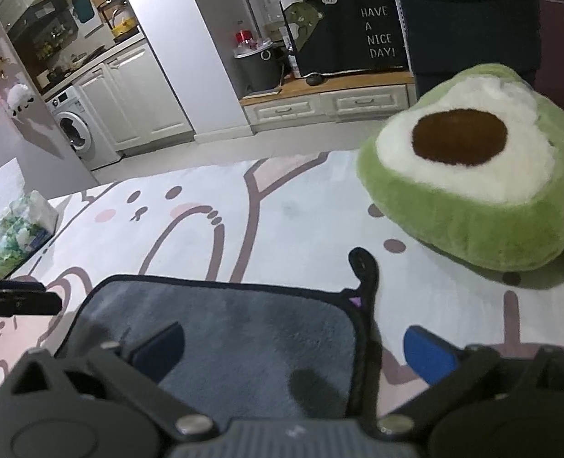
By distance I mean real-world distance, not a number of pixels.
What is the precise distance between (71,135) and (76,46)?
2.830 feet

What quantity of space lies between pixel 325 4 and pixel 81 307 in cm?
178.3

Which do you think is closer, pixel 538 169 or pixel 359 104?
pixel 538 169

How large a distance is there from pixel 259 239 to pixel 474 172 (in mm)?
195

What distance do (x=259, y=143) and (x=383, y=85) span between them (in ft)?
2.662

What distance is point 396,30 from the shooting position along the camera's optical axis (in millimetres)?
1469

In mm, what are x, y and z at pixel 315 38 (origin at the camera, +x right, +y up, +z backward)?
(174, 1057, -1661)

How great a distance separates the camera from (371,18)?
57.77 inches

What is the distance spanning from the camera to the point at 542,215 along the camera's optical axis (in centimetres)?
14.7

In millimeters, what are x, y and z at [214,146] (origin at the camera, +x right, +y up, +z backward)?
(-456, 557, -2213)

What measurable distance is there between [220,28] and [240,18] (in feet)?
0.853

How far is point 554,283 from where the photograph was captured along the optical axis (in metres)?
0.182

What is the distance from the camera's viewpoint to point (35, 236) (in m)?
0.467

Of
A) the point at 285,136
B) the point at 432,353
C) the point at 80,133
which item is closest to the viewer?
the point at 432,353

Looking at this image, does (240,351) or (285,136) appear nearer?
(240,351)

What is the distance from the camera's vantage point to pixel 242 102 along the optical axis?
201.1 cm

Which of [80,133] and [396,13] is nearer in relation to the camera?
[396,13]

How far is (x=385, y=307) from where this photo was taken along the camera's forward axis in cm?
22.2

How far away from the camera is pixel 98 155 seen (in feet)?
8.828

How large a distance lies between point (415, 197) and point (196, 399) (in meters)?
0.196

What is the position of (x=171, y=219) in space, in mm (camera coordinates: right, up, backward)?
(-129, 12, -384)

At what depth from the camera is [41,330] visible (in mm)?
329

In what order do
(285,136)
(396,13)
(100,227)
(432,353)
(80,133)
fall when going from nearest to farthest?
(432,353) → (100,227) → (396,13) → (285,136) → (80,133)
